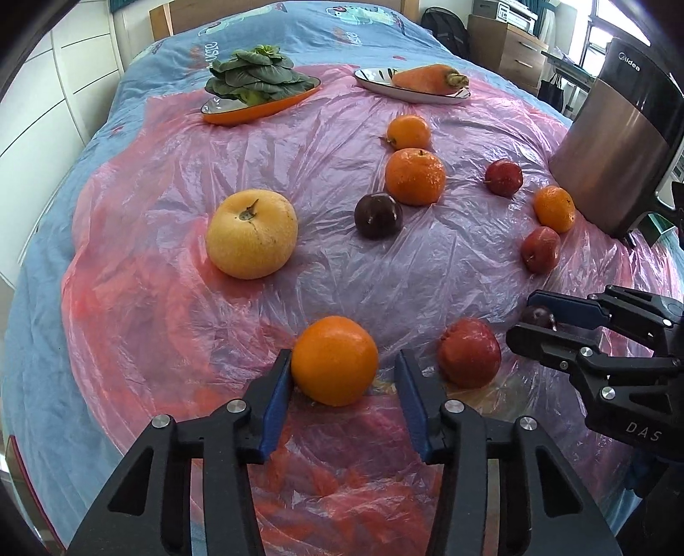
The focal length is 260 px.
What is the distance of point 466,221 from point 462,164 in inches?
2.94

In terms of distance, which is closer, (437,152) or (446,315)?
(446,315)

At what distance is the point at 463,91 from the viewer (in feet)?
1.049

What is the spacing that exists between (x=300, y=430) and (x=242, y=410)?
0.123 feet

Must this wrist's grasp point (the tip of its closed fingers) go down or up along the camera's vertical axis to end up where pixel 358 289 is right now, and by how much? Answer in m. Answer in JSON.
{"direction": "up", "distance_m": 0.034}

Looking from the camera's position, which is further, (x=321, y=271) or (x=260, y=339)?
(x=321, y=271)

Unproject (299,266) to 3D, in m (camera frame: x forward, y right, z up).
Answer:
(0.142, -0.024, 0.012)

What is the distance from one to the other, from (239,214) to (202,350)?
0.071 metres

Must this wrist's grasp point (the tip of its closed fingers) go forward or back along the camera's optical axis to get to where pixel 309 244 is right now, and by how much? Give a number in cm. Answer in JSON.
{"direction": "forward", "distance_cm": 2.0}

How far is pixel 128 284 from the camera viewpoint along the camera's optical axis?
120mm

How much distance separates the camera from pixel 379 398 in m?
0.110

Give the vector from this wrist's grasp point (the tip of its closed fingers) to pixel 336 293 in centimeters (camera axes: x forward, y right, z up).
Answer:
(0.3, -0.3, 3.2)

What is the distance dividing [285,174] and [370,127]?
11.1 centimetres

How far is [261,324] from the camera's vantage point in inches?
4.74

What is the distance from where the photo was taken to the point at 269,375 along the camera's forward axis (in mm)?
93

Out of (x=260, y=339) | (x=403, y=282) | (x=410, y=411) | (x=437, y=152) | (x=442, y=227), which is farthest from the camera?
(x=437, y=152)

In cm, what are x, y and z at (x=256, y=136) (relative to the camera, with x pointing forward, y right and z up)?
(21.6, -8.4, 14.9)

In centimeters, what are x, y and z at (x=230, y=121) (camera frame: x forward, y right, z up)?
(24.4, -13.3, 19.7)

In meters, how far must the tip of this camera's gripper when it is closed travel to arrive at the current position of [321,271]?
0.046

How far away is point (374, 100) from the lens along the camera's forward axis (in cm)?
27.4

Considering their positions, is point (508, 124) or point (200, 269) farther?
point (508, 124)

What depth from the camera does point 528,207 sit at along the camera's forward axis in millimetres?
182

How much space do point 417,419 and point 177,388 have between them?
0.103 metres

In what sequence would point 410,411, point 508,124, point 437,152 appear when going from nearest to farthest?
point 410,411, point 437,152, point 508,124

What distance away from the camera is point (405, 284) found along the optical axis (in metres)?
0.139

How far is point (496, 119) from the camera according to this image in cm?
25.9

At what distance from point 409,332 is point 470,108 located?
0.356 metres
